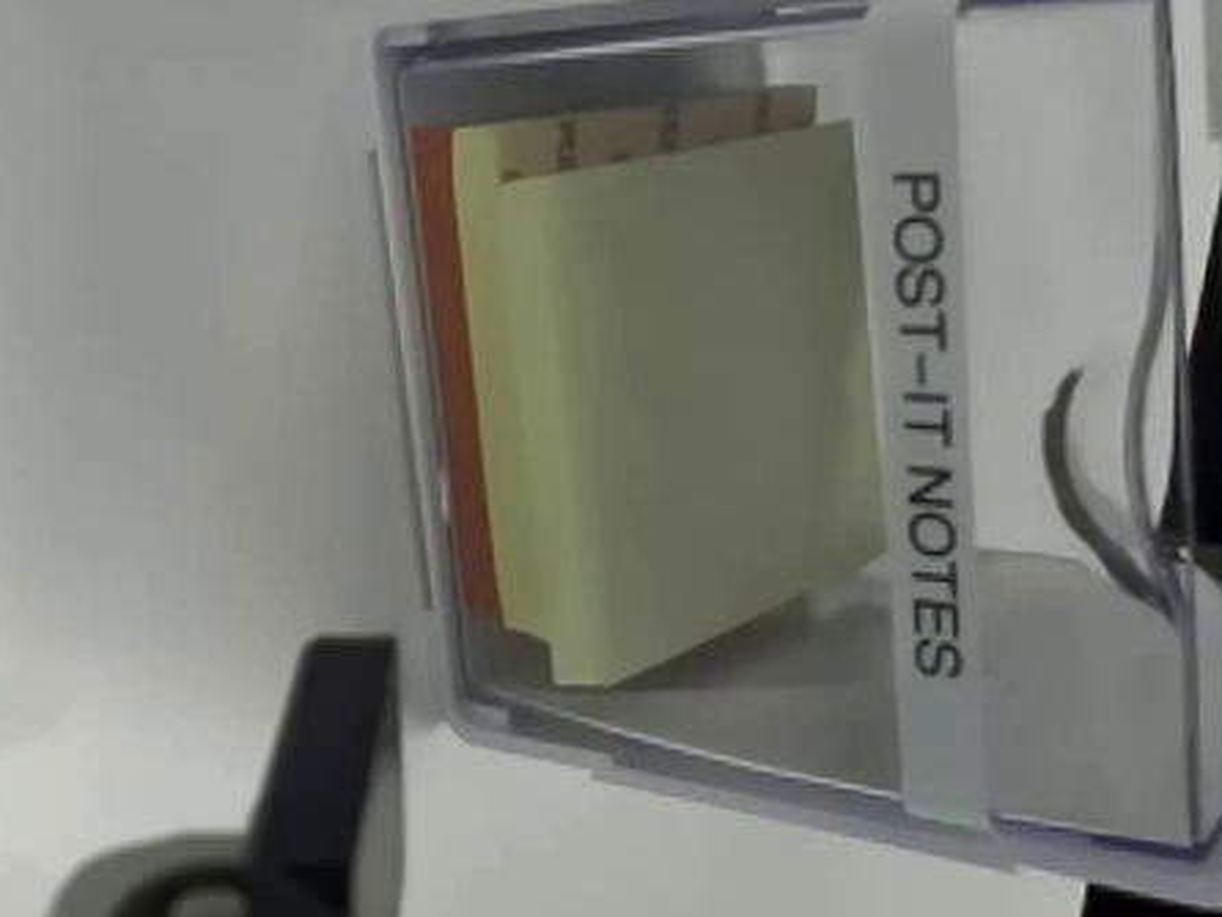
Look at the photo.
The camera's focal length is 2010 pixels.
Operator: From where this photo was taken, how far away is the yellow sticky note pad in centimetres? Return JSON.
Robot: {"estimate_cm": 30.9}
